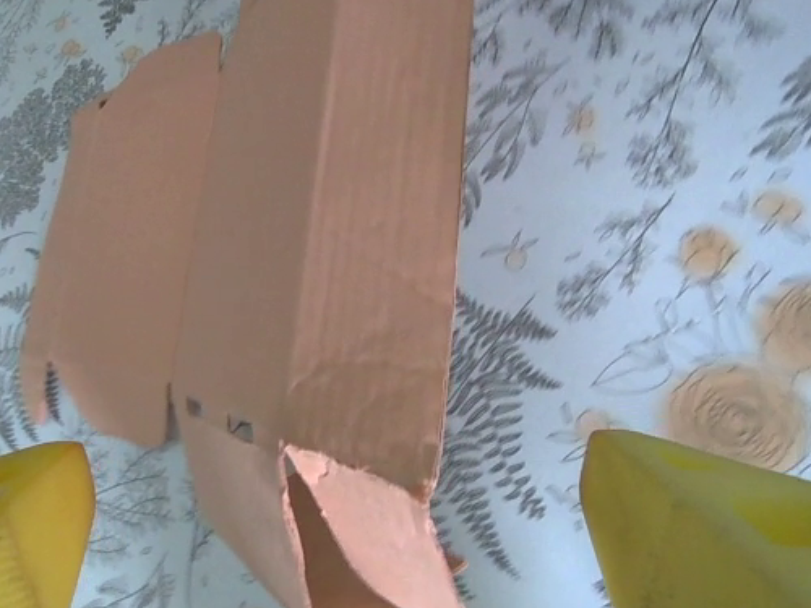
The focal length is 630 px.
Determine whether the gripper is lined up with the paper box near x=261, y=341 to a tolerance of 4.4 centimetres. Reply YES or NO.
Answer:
YES
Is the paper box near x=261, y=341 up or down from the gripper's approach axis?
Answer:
down
